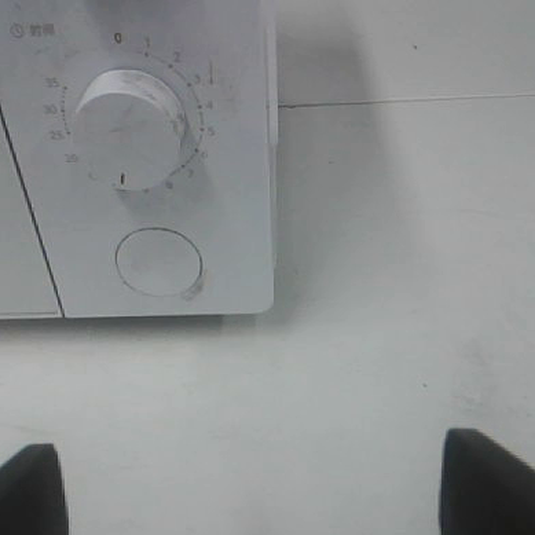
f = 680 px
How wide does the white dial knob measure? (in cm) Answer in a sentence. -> The white dial knob measures 3.7 cm across.
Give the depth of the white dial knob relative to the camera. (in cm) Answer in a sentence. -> In this image, the depth of the white dial knob is roughly 22.3 cm.
